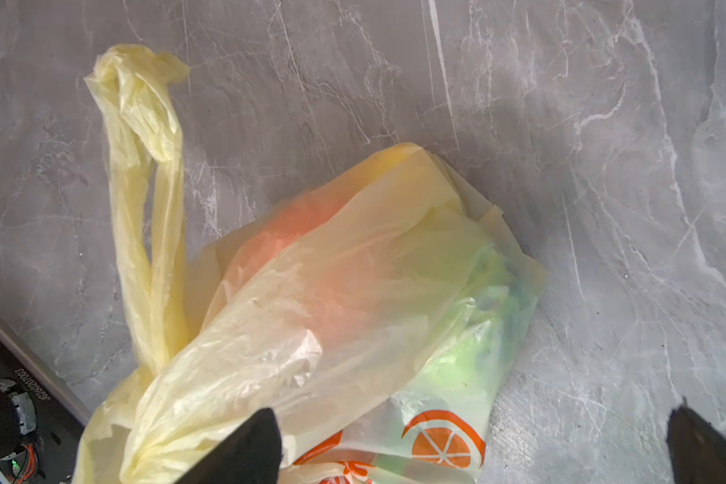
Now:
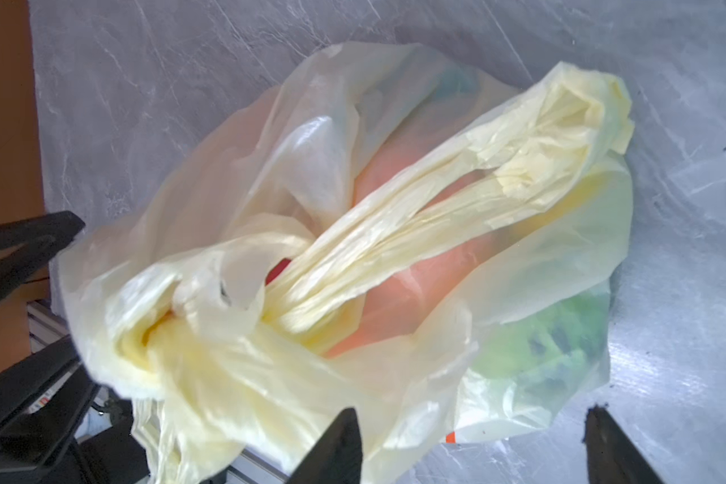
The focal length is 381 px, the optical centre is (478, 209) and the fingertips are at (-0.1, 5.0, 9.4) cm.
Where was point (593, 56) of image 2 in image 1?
[638, 296]
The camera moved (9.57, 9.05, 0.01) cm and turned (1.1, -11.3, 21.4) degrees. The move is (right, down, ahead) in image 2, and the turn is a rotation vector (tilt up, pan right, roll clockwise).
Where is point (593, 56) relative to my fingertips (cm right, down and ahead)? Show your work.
In image 1: (638, 296)
Lens distortion: small, but non-square pixels can throw off triangulation
Estimated depth ≈ 22.1 cm
Right of the camera ≈ 6.7 cm
Down from the camera ≈ -8.3 cm
Offset = (right, down, depth) - fingertips = (6.7, -8.3, 22.1) - (-0.1, 5.0, 9.4) = (6.8, -13.3, 12.7) cm
Between the fingers? no
